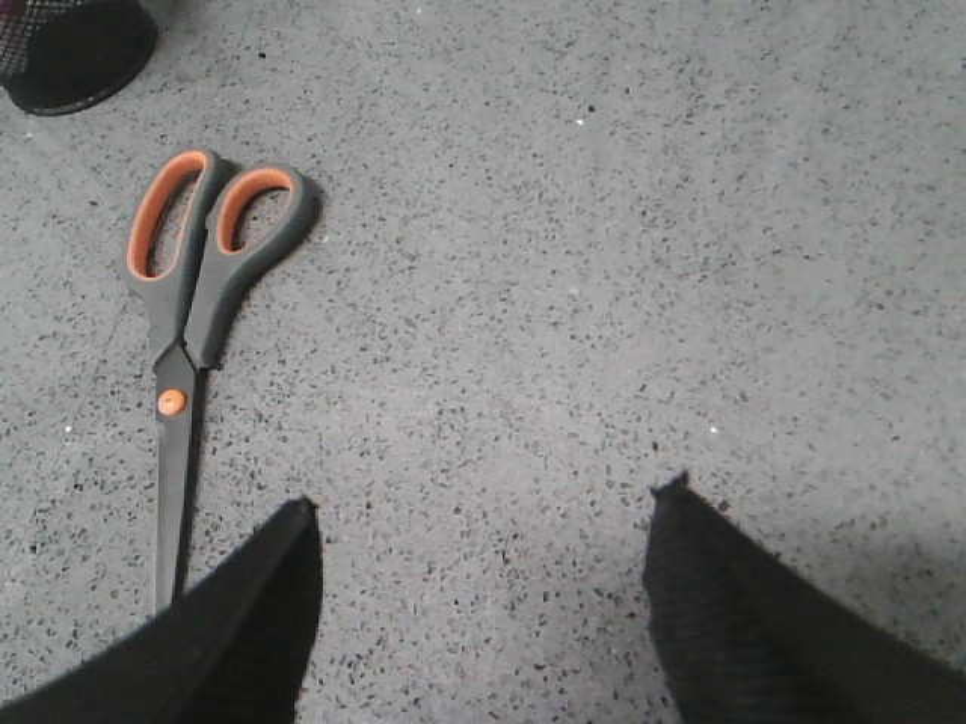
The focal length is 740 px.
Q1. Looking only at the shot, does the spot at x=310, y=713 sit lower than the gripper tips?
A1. Yes.

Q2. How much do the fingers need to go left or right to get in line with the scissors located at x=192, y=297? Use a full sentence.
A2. I need to move sideways to line up with the scissors located at x=192, y=297, and the move is 0.115 m left.

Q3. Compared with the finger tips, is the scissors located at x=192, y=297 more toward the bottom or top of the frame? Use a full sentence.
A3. The scissors located at x=192, y=297 is closer to the top edge than the finger tips.

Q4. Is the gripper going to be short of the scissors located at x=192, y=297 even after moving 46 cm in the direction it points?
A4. no

